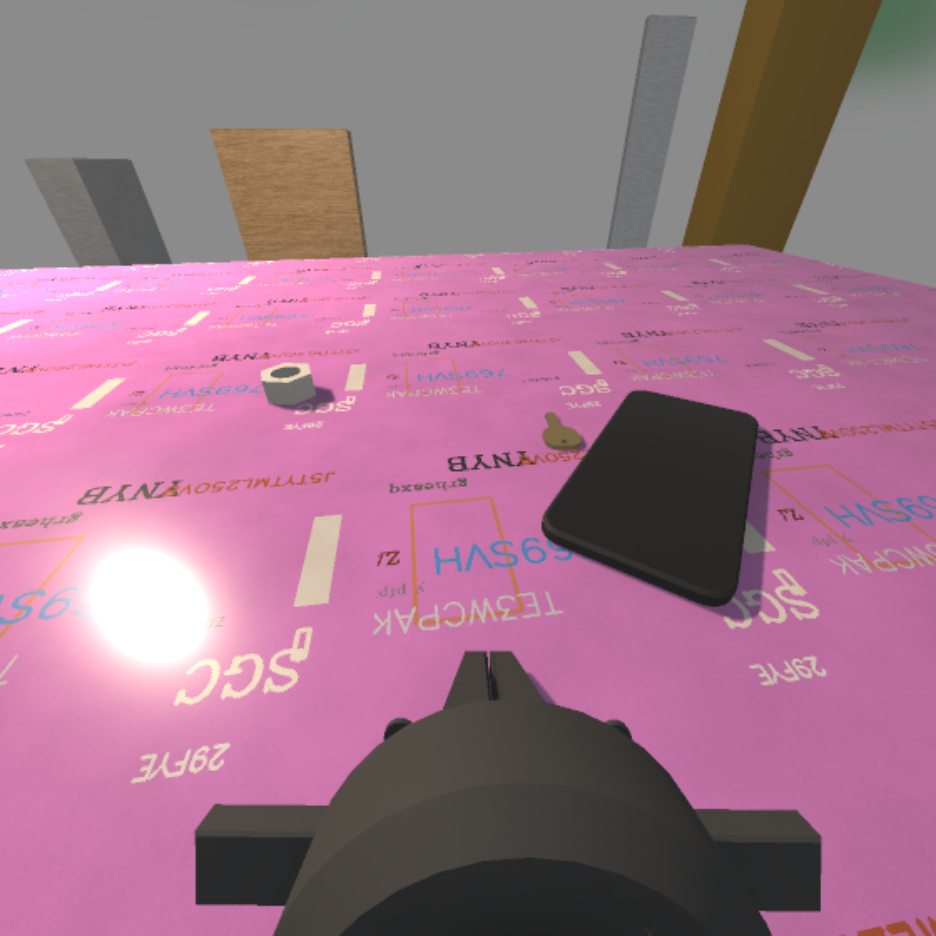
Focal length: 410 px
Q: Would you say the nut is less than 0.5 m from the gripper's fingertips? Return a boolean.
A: true
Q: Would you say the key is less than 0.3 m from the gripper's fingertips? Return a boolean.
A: true
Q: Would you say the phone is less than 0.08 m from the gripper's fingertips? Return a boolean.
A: false
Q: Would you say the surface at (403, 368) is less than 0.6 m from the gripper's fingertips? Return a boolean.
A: true
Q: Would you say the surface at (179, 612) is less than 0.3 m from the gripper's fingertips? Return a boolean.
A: true
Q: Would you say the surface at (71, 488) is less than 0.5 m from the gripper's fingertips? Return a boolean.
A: true
